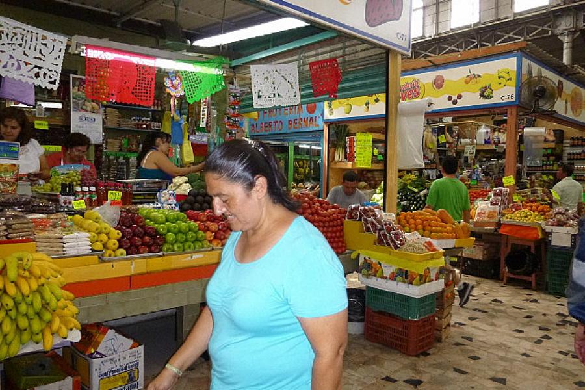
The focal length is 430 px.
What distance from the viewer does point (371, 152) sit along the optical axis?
30.8ft

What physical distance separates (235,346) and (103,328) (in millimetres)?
2127

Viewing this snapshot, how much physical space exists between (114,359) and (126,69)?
288cm

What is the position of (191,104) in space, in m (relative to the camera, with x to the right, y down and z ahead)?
(-1.39, -1.25, 5.93)

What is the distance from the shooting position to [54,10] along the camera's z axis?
23.1 feet

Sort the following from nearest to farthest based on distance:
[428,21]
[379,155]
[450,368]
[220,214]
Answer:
[220,214] < [450,368] < [379,155] < [428,21]

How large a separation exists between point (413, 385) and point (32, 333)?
2.83 metres

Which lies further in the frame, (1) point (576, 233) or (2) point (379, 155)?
(2) point (379, 155)

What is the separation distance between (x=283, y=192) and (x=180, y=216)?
2.29 m

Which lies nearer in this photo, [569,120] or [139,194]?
[139,194]

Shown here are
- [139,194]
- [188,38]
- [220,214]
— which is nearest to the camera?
[220,214]

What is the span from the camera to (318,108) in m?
10.2

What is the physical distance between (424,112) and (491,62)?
11.9 ft

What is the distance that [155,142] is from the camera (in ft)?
17.2

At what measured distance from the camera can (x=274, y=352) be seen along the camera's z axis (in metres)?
1.38

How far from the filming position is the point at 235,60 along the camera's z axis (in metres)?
6.73

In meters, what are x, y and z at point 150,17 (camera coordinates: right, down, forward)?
(-2.51, -3.14, 7.59)

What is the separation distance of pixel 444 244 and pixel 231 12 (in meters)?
4.68

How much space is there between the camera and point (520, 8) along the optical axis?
1198 cm

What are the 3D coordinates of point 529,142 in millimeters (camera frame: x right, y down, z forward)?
(5822, -1286, 10555)

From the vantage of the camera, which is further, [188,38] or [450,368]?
[188,38]

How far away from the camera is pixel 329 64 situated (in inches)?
214

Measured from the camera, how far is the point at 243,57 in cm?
665
